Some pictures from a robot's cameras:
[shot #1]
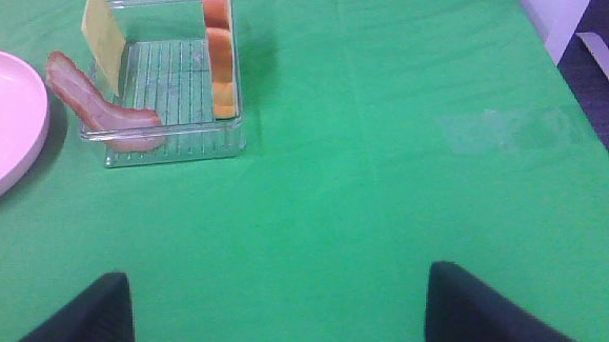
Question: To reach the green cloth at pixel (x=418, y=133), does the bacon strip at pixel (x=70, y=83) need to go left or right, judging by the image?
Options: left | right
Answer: right

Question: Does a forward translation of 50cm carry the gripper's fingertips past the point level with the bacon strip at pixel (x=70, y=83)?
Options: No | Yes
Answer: Yes

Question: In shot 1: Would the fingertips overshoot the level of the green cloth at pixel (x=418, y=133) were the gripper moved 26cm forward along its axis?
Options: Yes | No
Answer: No

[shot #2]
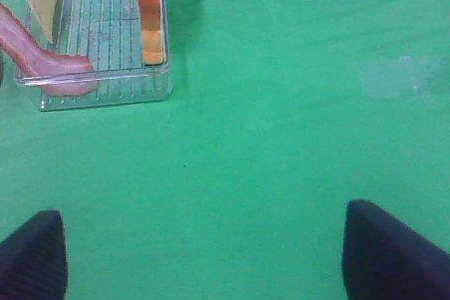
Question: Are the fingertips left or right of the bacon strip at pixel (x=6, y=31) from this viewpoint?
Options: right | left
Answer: right

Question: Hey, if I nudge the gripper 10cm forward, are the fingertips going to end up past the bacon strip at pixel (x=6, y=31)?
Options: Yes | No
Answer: No

